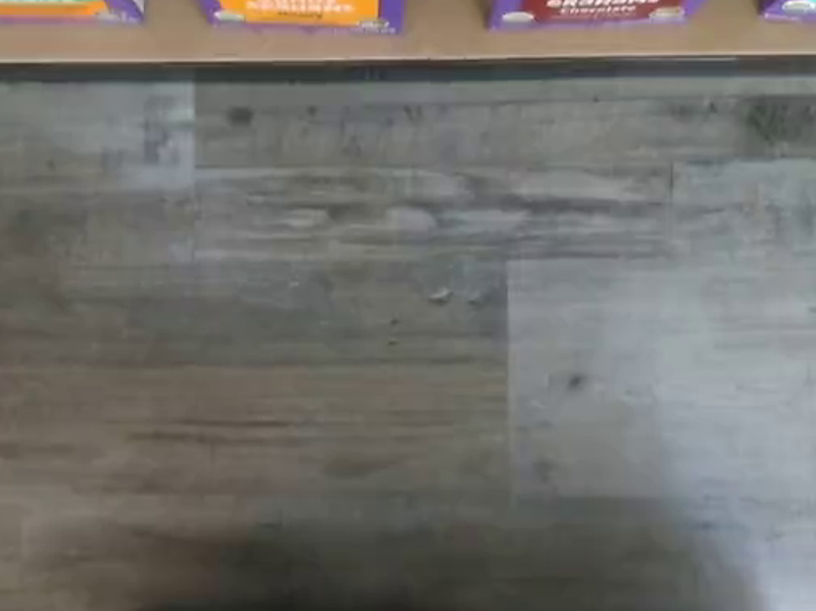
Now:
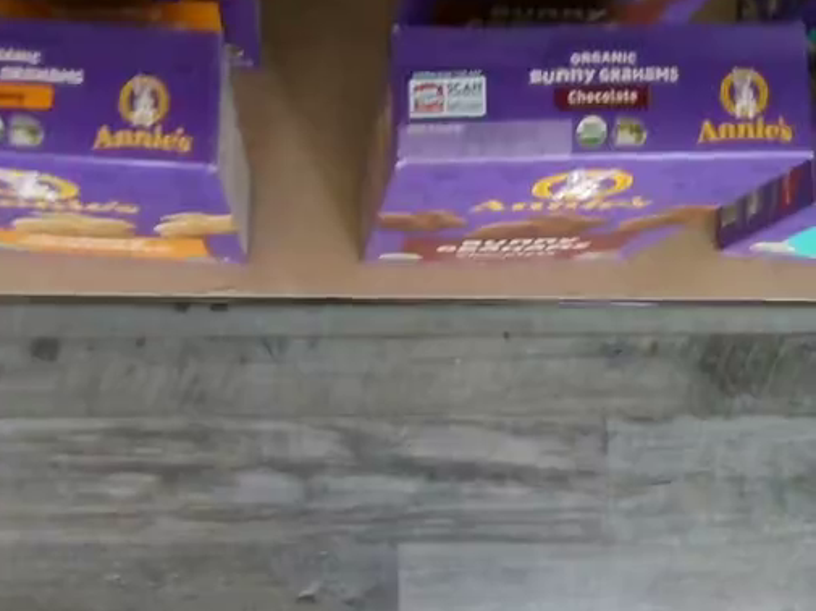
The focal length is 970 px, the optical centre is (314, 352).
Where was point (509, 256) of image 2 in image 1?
[601, 12]
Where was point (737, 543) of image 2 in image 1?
[773, 257]
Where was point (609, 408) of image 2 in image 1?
[676, 154]
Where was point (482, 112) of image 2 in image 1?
out of view
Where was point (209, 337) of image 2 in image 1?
[364, 105]
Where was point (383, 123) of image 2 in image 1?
out of view
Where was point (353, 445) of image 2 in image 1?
[473, 187]
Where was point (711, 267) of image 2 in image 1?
[755, 28]
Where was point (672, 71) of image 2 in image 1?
out of view
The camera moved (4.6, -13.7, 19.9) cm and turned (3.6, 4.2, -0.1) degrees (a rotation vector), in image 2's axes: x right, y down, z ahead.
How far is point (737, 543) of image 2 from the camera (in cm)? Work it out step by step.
In image 1: (773, 257)
Lens distortion: small
Without the rotation = (773, 257) rotated by (-3.6, -4.2, 0.1) degrees = (687, 321)
Shift in y = 321 - 543 = -222 px
Pixels from centre = 321 - 352 = -31 px
Depth = (focal length * move down - pixels from centre * move ahead) / shift = (970 * (-13.7) - (-31) * 19.9) / (-222) = (-13289 - (-616.9)) / (-222) = -12672.1 / (-222) = 57.1 cm
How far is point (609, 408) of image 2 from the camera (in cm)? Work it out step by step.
In image 1: (676, 154)
Lens distortion: small
Without the rotation = (676, 154) rotated by (-3.6, -4.2, 0.1) degrees = (594, 221)
Shift in y = 221 - 408 = -187 px
Pixels from centre = 221 - 352 = -131 px
Depth = (focal length * move down - pixels from centre * move ahead) / shift = (970 * (-13.7) - (-131) * 19.9) / (-187) = (-13289 - (-2606.9)) / (-187) = -10682.1 / (-187) = 57.1 cm
